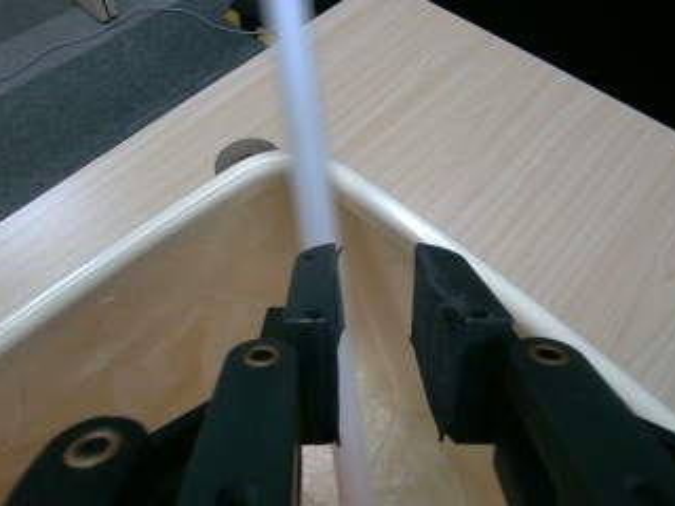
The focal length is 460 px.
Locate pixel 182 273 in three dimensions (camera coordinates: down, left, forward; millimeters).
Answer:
(6, 49, 146)

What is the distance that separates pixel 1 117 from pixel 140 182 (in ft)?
3.971

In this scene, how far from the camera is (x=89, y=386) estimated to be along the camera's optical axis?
143mm

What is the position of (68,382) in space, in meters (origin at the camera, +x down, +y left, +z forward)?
(0.038, 0.080, 0.135)

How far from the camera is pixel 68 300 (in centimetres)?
12.0

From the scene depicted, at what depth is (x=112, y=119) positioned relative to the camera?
3.989 feet

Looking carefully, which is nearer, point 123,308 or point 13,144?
point 123,308

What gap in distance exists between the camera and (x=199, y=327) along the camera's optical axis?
6.65 inches

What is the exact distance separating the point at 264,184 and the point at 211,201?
18mm

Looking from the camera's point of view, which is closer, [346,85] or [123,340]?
[123,340]

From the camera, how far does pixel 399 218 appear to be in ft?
0.440

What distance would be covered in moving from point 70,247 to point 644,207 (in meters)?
0.389

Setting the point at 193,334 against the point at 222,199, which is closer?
the point at 222,199

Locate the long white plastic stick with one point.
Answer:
(311, 159)

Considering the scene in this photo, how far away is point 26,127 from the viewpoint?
3.935ft

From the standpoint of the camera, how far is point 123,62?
1.323 metres

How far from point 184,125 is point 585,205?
0.299 metres

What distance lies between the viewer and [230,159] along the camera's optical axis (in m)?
0.333
